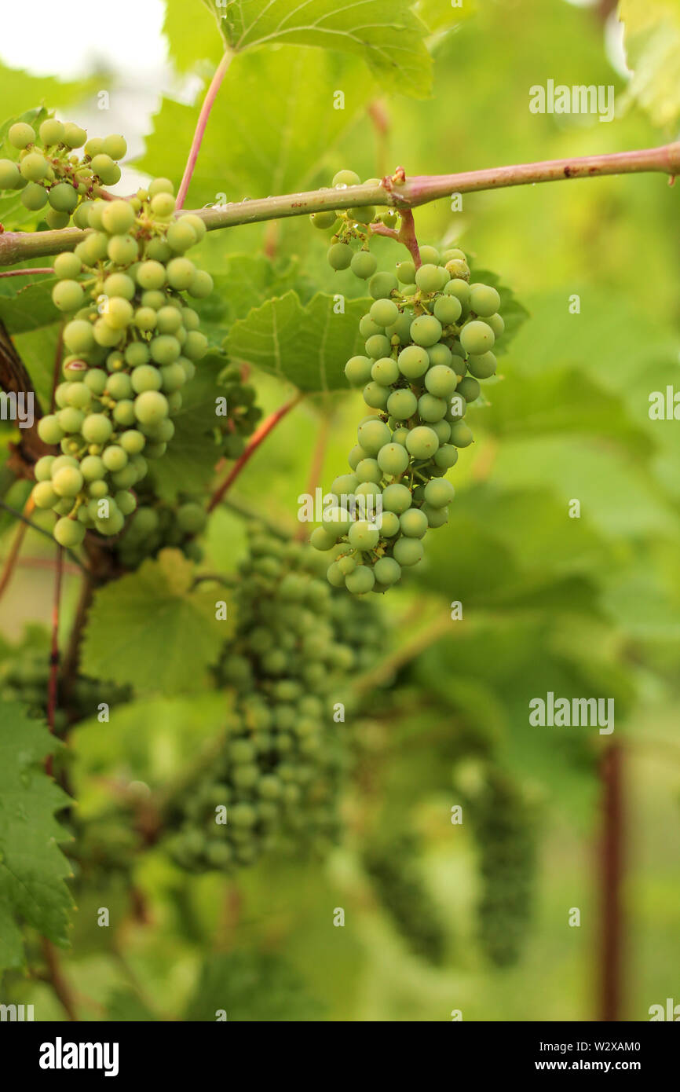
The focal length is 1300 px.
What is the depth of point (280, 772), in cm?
69.4
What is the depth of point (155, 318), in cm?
45.8
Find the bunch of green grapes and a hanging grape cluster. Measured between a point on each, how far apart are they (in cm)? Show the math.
Bunch of green grapes: pixel (121, 358), depth ≈ 46.9 cm
Hanging grape cluster: pixel (409, 408), depth ≈ 47.5 cm
Offset in the image plane ≈ 10.5 cm
Depth offset = 47.5 - 46.9 = 0.6 cm
Distance = sqrt(offset in the image plane^2 + depth offset^2) = sqrt(10.5^2 + 0.6^2) = 10.5 cm
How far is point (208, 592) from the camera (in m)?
0.64
